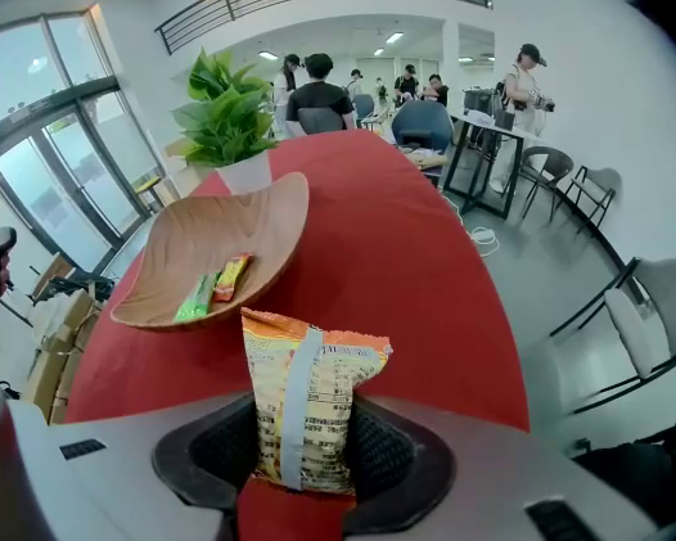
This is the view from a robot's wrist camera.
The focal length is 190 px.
Seen from the camera, pixel x=278, y=285 lies at a depth of 22.5 cm.
Between pixel x=419, y=282 and the packet at x=305, y=395, the one that comes first in depth is the packet at x=305, y=395.
The distance separating the packet at x=305, y=395 and the bowl at x=177, y=253 is roughly 28.4 cm.
The photo places the bowl at x=177, y=253 at a depth of 23.0 cm.
By my estimate, pixel x=446, y=312 is 18.7 cm from the camera.
